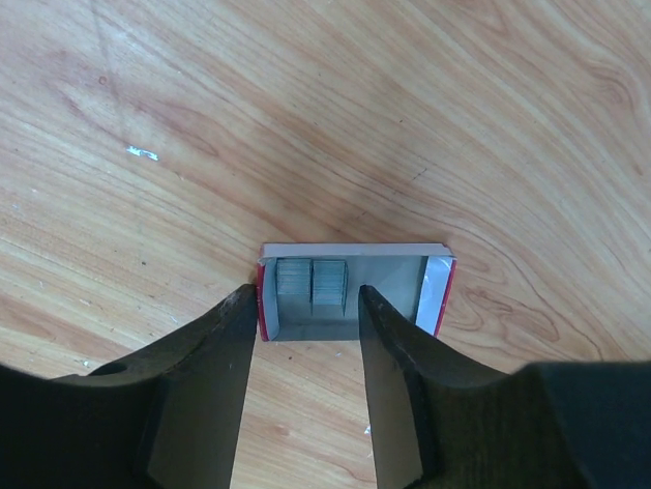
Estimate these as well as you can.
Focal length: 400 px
<question>Is it the surface at (96, 286) or the surface at (576, 69) that's closer to the camera?</question>
<answer>the surface at (576, 69)</answer>
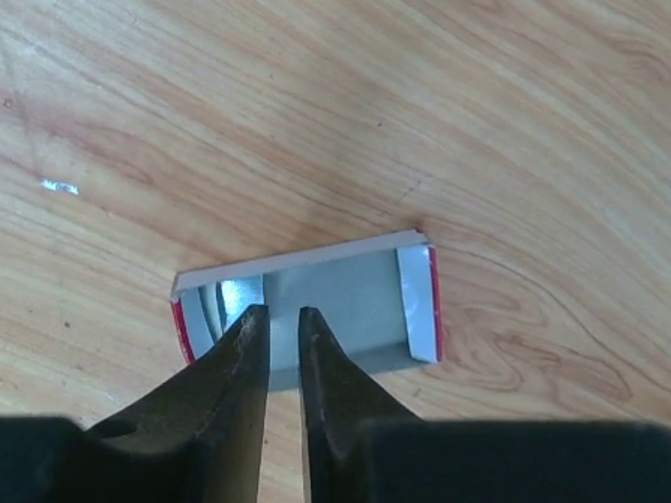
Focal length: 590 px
<question>Is it the surface at (92, 395) or the surface at (173, 75) that's closer to the camera?</question>
<answer>the surface at (173, 75)</answer>
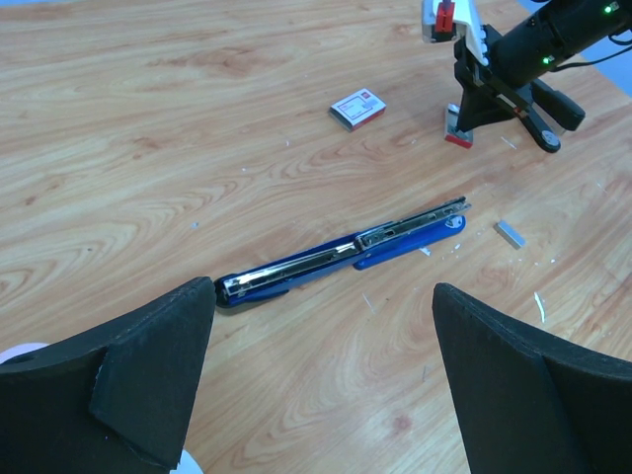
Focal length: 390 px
<question>Is it the surface at (212, 130) or the surface at (319, 416) that's closer to the camera?</question>
<answer>the surface at (319, 416)</answer>
